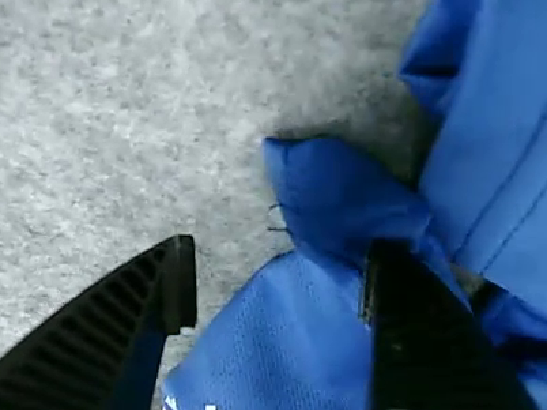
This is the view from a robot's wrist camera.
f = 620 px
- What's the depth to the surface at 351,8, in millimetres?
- Around 102 mm.
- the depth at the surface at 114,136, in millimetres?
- 129 mm from the camera.
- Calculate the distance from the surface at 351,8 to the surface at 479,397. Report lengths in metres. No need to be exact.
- Straight line: 0.06 m.
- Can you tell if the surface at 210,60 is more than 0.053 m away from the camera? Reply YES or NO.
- YES.
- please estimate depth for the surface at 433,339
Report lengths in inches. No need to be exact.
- About 4 in from the camera.
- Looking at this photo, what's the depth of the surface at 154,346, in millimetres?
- The surface at 154,346 sits about 112 mm away.
